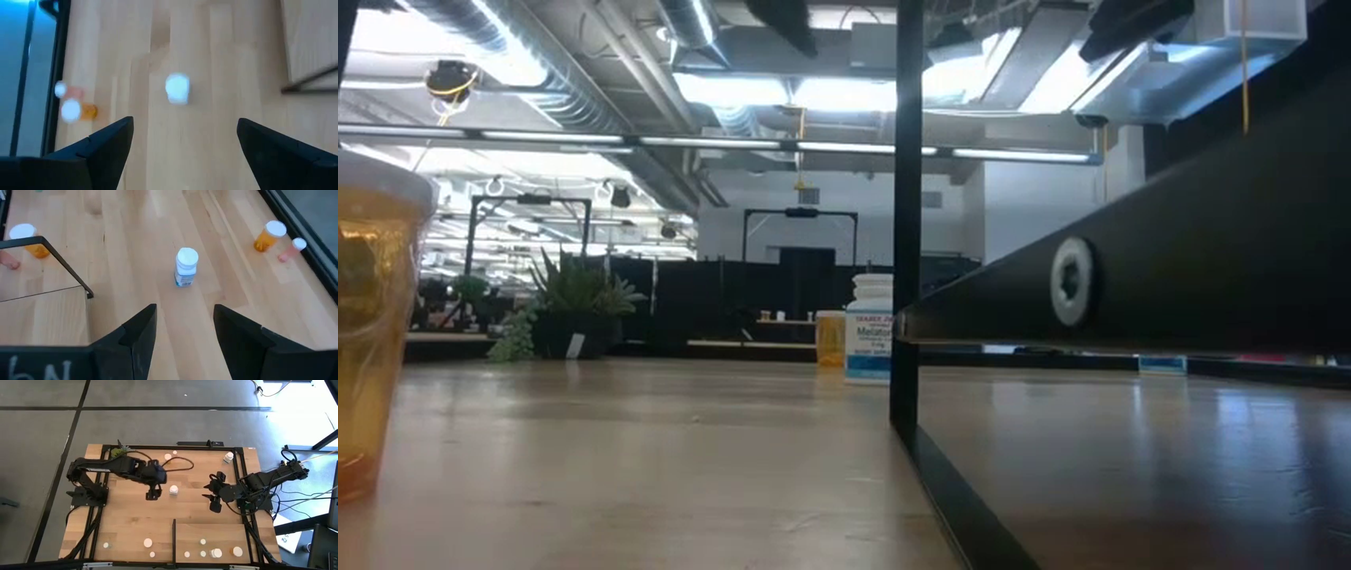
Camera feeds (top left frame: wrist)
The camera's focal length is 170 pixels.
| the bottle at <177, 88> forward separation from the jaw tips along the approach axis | 7 in |
